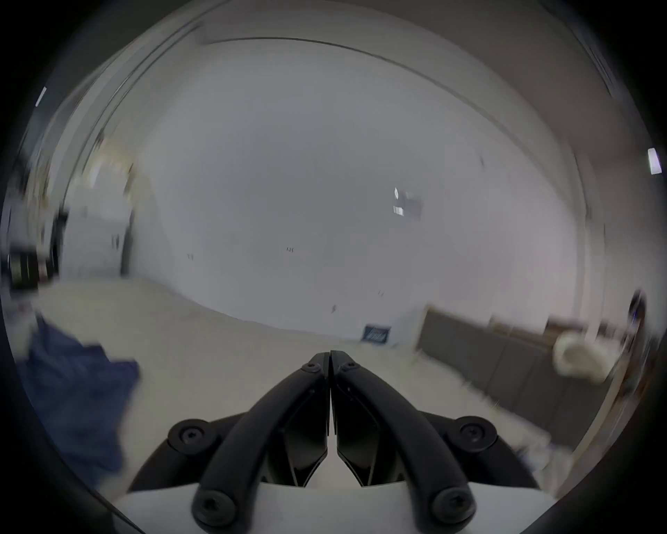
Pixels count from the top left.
[request] How far apart are the spot at x=252, y=203 and the spot at x=203, y=399 in real space, point to point? Tell me briefly.
[reply] I get 42.2 in.
[request] How far apart are the spot at x=301, y=157 and the spot at x=190, y=159 in real space, point to point? Tell me briefly.
[reply] I get 33.1 in.
[request] How far apart are the spot at x=247, y=208 and the spot at x=205, y=289 in real space, point to point? Tell me briefly.
[reply] I get 22.7 in.
[request] I wonder if the spot at x=190, y=159 is further away from the camera than the spot at x=203, y=399. Write 1 for yes and 0 for no.
[reply] 1
[request] Let me know the depth of the spot at x=309, y=181. Tell me briefly.
[reply] 45.7 in.
[request] Can you tell how far the spot at x=252, y=203 is from the camera? Tell me briefly.
[reply] Roughly 44.0 in.
[request] Looking at this photo, what's the depth of the spot at x=247, y=208? Tell me briefly.
[reply] The depth is 43.9 in.
